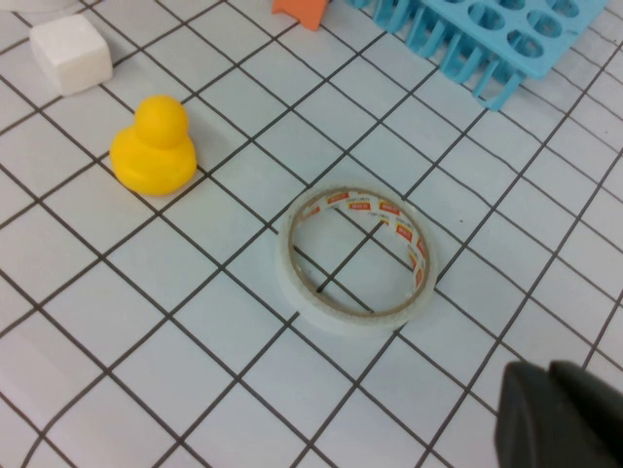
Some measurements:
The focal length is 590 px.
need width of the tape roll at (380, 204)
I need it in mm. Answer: ~94 mm
